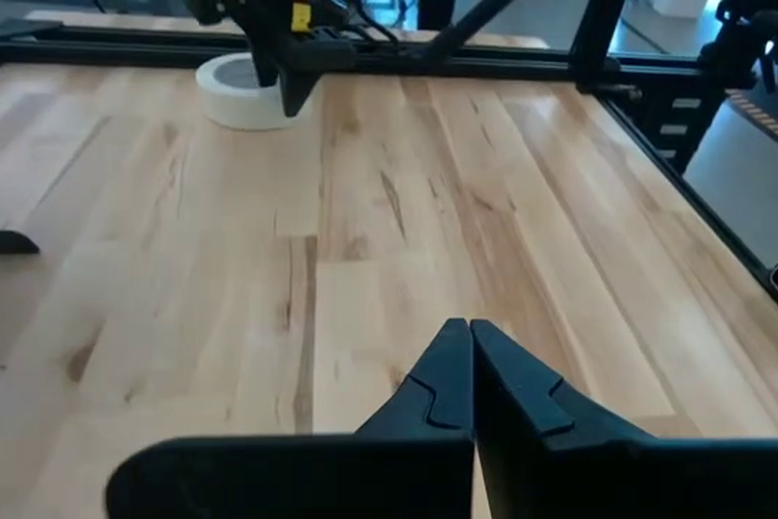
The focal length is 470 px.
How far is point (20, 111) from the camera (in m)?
0.465
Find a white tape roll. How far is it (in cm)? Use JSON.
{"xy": [242, 105], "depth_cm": 46.4}
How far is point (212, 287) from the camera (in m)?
0.326
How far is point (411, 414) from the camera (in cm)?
6.4
